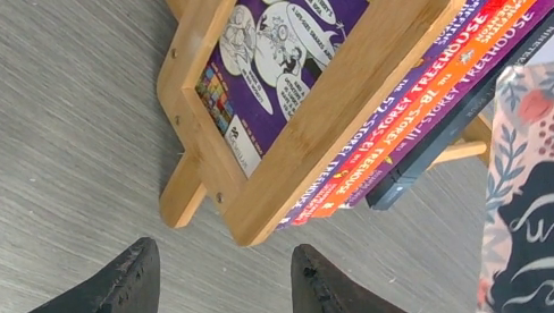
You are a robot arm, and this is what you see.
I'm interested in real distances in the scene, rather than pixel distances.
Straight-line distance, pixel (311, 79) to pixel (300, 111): 1.9 cm.
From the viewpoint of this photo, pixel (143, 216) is 37.8 cm away.
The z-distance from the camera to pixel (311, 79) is 26.3 cm.
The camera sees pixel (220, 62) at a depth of 33.1 cm.
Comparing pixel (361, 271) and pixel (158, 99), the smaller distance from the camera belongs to pixel (158, 99).
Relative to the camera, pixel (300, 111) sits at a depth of 25.7 cm.
